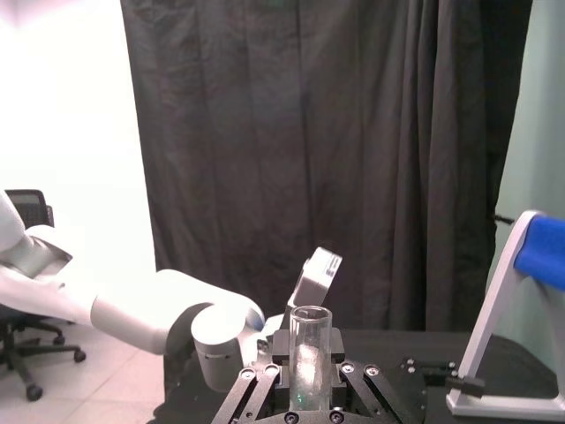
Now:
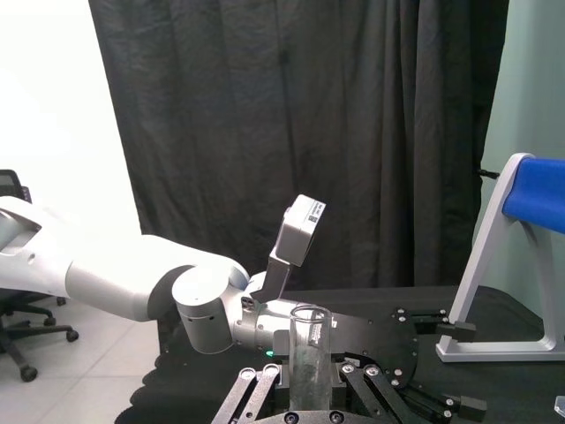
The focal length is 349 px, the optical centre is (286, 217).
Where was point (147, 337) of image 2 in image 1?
[153, 364]
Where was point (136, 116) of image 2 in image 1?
[161, 146]
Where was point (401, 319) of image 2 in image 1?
[410, 370]
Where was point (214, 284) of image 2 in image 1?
[232, 325]
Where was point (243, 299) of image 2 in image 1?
[258, 341]
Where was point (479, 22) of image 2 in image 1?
[494, 75]
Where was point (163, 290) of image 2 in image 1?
[182, 326]
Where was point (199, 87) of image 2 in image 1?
[222, 123]
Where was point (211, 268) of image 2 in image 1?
[229, 307]
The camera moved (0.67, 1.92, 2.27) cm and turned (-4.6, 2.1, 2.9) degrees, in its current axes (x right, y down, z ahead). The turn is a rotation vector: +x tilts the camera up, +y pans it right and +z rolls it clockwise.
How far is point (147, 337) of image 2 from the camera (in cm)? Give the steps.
Match in image 1: (153, 364)
Lens distortion: small
Without the rotation = (153, 364) rotated by (4.6, -2.1, -2.9) degrees = (149, 340)
Disparity in y = 340 - 337 = 3 px, too small to triangulate
Depth by eye ~ 198.1 cm
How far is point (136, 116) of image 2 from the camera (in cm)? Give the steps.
Match in image 1: (161, 146)
Lens distortion: small
Without the rotation = (161, 146) rotated by (4.6, -2.1, -2.9) degrees = (139, 122)
Disparity in y = 122 - 116 = 6 px, too small to triangulate
Depth by eye ~ 127.0 cm
